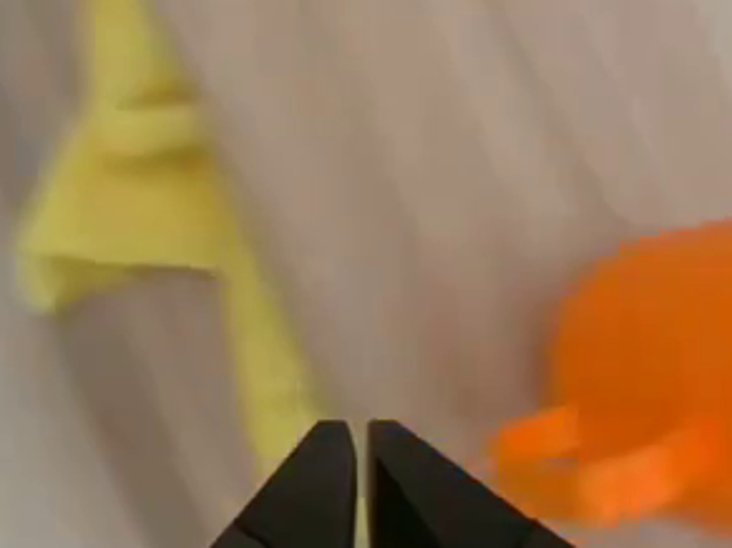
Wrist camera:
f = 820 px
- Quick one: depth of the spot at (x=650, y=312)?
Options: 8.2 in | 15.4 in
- 8.2 in
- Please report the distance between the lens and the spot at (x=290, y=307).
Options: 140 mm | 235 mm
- 235 mm
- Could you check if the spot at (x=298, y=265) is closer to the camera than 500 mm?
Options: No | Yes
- Yes
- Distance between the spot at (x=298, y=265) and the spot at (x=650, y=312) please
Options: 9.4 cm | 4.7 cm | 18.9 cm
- 9.4 cm
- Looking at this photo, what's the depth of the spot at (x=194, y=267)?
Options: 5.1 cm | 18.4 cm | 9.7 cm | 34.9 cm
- 34.9 cm
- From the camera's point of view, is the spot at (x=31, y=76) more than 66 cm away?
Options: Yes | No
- No
